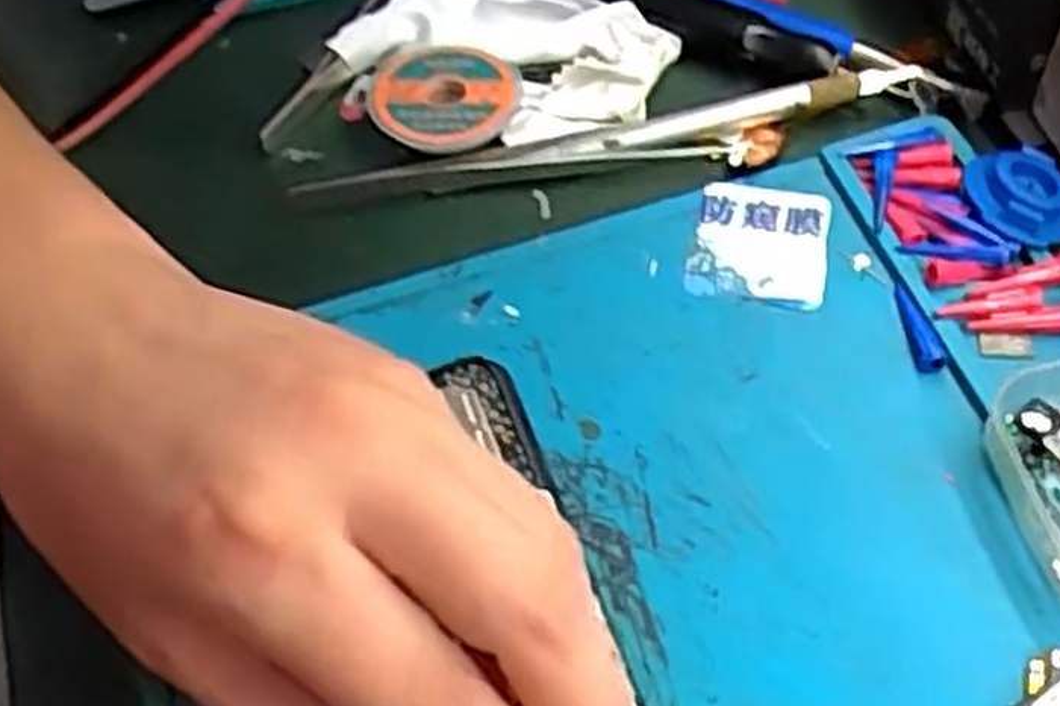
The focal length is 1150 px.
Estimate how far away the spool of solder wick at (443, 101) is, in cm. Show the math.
Edges: (365, 101), (519, 101)
Physical size: about 4.6 cm
Apparent size = 519 - 365 = 154 px
Depth = focal length * physical size / apparent size = 1150 * 4.6 / 154 = 34.4 cm
